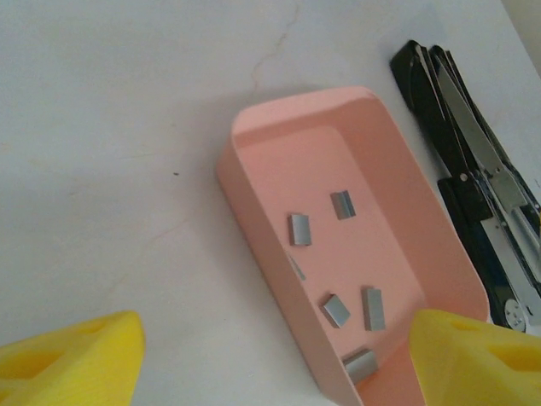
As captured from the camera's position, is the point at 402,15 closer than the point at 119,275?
No

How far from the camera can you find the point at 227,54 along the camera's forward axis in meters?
0.241

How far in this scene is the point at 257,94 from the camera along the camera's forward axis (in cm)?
24.2

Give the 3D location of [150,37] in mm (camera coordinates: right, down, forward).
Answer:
(-77, -107, 215)

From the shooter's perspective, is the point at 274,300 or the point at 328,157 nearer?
the point at 274,300

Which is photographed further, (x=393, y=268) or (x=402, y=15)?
(x=402, y=15)

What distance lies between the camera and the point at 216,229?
19.4 centimetres

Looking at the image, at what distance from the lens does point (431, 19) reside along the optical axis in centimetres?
41.9

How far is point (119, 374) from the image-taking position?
82 mm

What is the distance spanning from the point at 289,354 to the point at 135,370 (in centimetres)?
11.8

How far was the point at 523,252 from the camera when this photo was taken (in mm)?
335

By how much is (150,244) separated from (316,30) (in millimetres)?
240

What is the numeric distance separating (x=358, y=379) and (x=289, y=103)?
17.0 centimetres

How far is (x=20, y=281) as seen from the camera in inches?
5.68

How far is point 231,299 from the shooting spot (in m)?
0.186

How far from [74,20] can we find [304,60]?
0.166 metres

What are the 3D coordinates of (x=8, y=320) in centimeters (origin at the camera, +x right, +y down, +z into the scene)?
(-10.9, 4.9, 13.8)
